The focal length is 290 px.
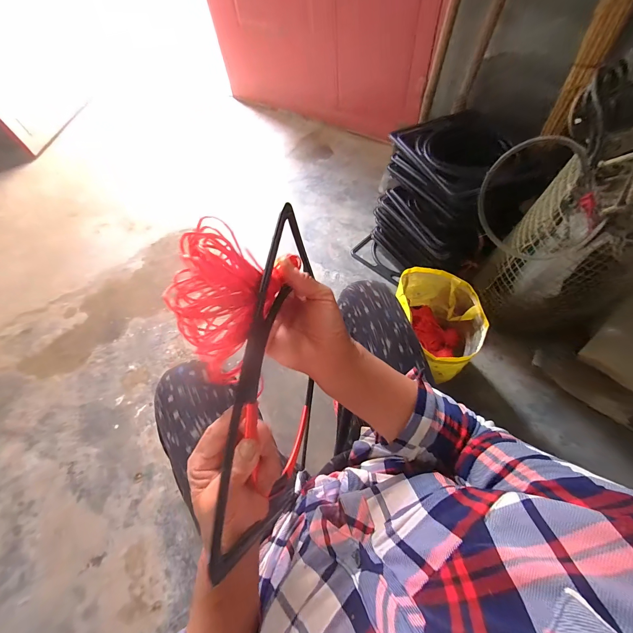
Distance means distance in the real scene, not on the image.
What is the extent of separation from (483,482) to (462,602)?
10.8 cm

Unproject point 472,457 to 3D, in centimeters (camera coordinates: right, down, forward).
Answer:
(16.6, 15.1, 31.3)

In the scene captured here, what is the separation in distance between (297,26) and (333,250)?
3.616 ft

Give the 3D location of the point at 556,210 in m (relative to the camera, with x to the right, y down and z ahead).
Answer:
(0.475, -0.209, 0.580)

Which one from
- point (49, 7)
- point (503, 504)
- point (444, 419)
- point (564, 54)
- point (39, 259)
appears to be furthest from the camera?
point (49, 7)

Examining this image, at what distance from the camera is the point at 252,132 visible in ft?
5.521

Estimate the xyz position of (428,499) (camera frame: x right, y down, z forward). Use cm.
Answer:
(10.6, 17.3, 27.7)

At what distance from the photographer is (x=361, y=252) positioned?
1.181 metres

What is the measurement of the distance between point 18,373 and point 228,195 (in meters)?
1.129

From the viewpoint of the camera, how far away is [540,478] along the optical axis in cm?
24.3

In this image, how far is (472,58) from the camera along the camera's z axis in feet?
3.035

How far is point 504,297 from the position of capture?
2.711ft

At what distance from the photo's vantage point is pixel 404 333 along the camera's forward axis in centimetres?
52.8

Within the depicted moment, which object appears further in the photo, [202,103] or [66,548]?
[202,103]

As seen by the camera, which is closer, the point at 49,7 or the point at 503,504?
the point at 503,504

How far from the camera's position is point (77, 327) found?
111.9cm

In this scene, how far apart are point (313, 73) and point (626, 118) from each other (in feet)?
4.447

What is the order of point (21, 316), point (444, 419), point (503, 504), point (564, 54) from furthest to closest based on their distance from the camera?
point (21, 316) → point (564, 54) → point (444, 419) → point (503, 504)

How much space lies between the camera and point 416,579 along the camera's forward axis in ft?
0.742

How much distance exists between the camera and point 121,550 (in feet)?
2.484

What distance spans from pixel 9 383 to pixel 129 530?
0.738 m

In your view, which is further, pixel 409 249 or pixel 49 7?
pixel 49 7

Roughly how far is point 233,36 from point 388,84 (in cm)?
93.9
